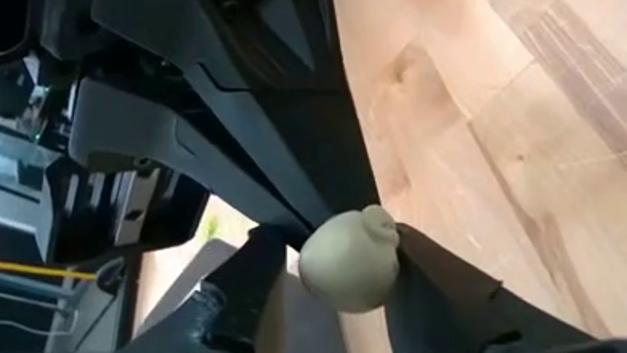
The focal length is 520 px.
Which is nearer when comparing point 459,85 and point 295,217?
point 295,217

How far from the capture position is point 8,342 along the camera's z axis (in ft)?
12.583

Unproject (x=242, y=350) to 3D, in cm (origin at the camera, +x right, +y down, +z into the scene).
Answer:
(-0.8, 1.9, 5.7)

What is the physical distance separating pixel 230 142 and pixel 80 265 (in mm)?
94

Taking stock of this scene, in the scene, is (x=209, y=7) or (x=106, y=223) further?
(x=106, y=223)

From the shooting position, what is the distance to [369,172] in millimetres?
108

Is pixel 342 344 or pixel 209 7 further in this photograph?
pixel 342 344

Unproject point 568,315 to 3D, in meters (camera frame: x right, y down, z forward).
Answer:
(0.098, 0.053, 0.205)

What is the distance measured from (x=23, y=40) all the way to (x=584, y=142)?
0.213 meters

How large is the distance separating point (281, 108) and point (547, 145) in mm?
175

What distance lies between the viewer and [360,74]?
40.1 cm

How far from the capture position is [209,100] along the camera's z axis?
109mm

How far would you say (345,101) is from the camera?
0.373 feet

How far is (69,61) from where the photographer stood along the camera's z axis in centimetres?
13.5

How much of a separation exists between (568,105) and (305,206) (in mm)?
183

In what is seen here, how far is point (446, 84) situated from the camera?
31.2 centimetres

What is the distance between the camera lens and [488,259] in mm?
245
